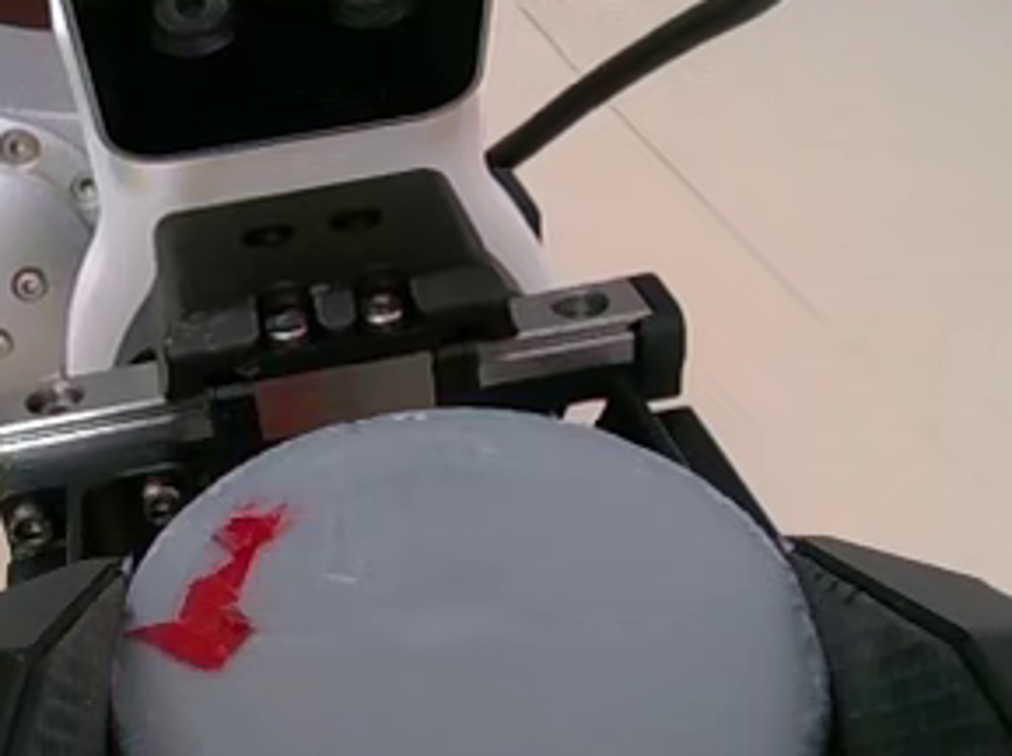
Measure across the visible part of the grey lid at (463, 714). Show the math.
Actual size ≈ 4.5 cm
Opposite edges: (117, 714), (824, 714)
Apparent size = 824 - 117 = 707 px
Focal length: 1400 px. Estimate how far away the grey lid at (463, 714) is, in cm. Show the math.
Distance = focal length × actual size / apparent size = 1400 × 4.5 / 707 = 8.9 cm
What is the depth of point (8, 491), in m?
0.151
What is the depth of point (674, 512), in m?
0.100
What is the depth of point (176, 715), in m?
0.089
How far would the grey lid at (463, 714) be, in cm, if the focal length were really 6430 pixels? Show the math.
Distance = focal length × actual size / apparent size = 6430 × 4.5 / 707 = 40.9 cm
